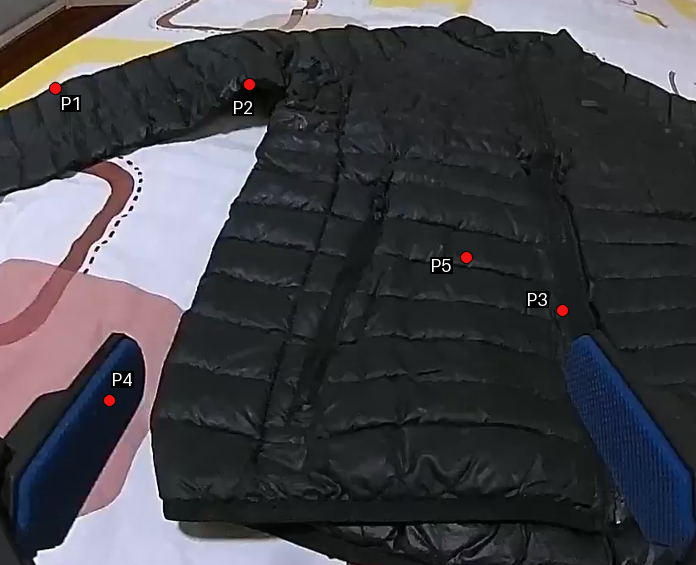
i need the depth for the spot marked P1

488 mm

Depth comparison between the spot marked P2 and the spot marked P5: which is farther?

the spot marked P2

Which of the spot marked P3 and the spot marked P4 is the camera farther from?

the spot marked P3

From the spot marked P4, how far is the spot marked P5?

294 mm

